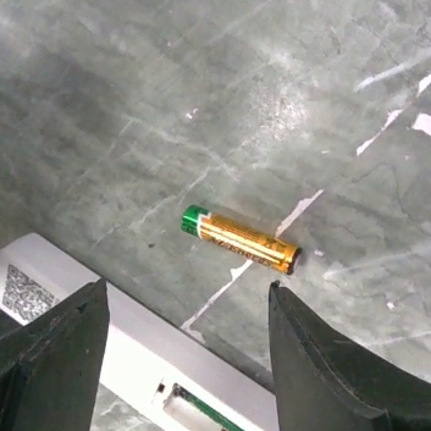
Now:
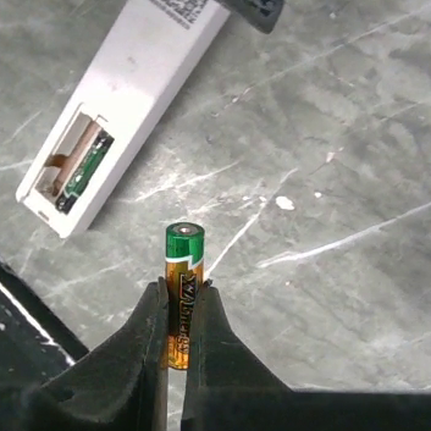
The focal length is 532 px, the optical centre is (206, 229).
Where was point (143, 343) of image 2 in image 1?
on the gripper
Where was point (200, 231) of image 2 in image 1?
moved
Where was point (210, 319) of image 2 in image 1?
on the gripper
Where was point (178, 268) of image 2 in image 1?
moved
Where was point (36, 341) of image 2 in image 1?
out of view
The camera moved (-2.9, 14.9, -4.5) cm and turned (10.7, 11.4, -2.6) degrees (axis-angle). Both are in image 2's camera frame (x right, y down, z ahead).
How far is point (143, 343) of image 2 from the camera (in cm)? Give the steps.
Same point in image 1: it moves with the camera, so can't triangulate
Depth by eye ≈ 9.9 cm
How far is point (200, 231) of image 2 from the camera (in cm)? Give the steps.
Same point in image 1: it moved, so can't triangulate
Depth by eye ≈ 14.4 cm
